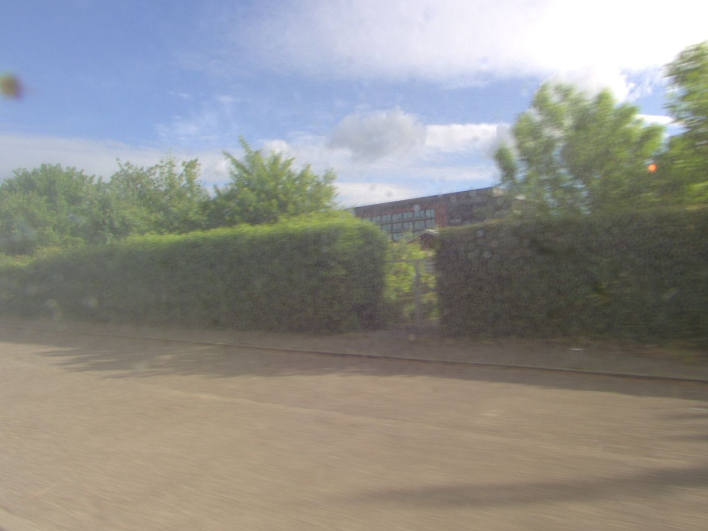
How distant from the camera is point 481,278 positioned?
29.2 ft

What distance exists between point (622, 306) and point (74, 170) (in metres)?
42.6

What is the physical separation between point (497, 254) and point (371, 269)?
3.37 meters

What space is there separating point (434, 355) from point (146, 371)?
4712mm

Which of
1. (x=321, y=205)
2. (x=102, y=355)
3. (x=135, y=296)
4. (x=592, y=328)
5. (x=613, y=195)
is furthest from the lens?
(x=321, y=205)

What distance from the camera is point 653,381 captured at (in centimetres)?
571

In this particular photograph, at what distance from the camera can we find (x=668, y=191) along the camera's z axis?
8.54m

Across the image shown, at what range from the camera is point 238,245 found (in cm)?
1205

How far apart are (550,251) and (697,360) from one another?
8.48 ft

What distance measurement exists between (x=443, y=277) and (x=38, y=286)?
16542 millimetres

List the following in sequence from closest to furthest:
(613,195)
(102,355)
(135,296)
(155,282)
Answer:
(613,195) < (102,355) < (155,282) < (135,296)

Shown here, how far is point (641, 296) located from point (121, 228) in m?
26.3

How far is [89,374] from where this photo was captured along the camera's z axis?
858 centimetres

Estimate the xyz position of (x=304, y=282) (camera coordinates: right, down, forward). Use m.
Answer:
(-1.04, 0.36, 10.95)

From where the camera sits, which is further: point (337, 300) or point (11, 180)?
point (11, 180)

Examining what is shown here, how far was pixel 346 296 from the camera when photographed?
35.1ft

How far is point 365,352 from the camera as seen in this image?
871cm

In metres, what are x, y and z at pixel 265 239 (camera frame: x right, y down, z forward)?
(-1.96, -0.56, 11.63)

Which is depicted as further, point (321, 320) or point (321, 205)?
point (321, 205)

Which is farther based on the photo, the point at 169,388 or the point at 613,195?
the point at 613,195

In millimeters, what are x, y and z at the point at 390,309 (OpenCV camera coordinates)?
(895, 1041, 12266)

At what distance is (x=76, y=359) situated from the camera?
33.0 feet

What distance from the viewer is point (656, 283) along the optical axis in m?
7.19
